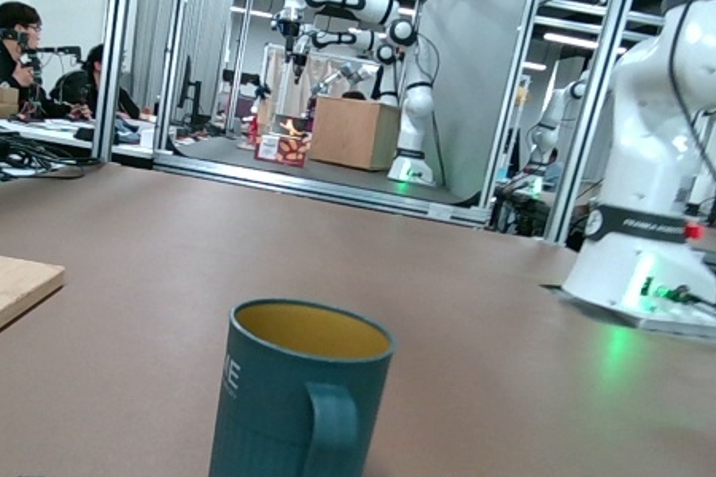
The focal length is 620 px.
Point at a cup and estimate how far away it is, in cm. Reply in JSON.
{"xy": [306, 364], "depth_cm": 25.6}
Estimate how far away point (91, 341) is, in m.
0.471
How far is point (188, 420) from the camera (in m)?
0.379
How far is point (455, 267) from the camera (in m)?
1.006
